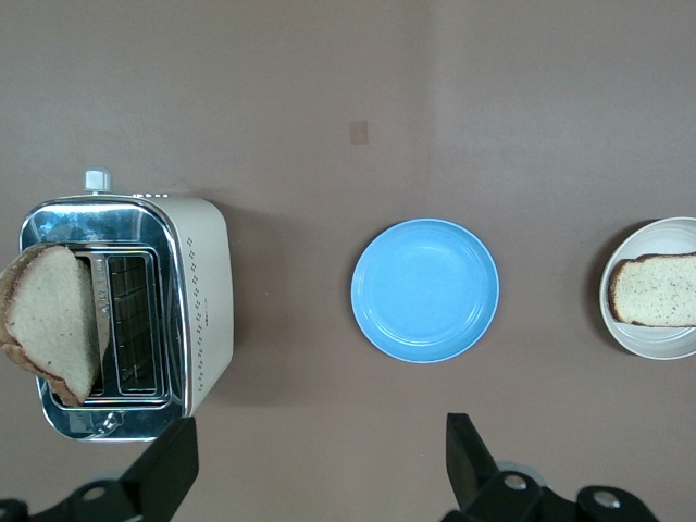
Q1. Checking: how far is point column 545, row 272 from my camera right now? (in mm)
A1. approx. 583mm

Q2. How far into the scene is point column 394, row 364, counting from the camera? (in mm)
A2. approx. 604mm

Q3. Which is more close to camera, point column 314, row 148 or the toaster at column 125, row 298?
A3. the toaster at column 125, row 298

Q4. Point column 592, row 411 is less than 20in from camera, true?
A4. no

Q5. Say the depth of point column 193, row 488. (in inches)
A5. approx. 25in

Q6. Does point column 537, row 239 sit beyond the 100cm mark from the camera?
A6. no

